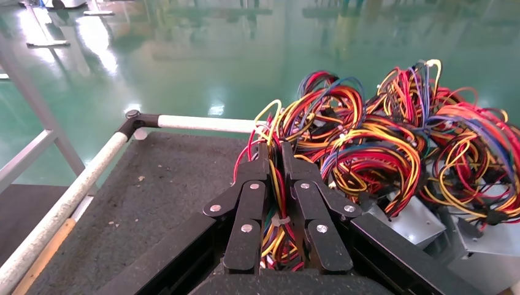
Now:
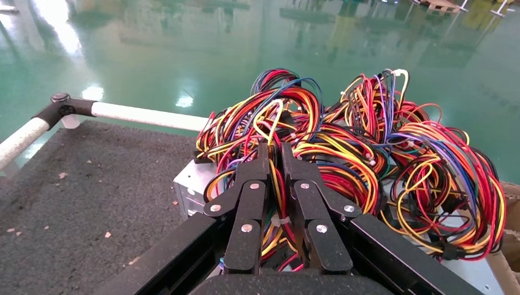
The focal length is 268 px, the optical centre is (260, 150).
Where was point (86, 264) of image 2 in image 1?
hidden
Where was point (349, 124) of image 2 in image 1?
[389, 113]
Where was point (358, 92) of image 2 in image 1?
[394, 84]
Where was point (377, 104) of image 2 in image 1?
[413, 93]
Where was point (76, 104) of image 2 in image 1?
[145, 118]
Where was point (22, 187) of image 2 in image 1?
[112, 190]
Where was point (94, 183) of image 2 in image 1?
[166, 183]
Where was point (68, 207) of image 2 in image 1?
[150, 204]
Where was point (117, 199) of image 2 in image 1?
[187, 195]
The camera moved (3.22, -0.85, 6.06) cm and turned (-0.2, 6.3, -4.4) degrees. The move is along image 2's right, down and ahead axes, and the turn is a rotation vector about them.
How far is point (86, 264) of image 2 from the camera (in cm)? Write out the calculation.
Same point in image 1: hidden, so can't triangulate
Depth by eye ≈ 36.4 cm
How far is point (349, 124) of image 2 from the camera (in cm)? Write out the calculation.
Same point in image 1: (389, 113)
Lens distortion: small
Corrected for the turn = (389, 113) rotated by (0.2, -6.3, 4.4) degrees = (357, 122)
Disparity in x = 357 - 349 = 8 px, too small to triangulate
Depth by eye ≈ 31.8 cm
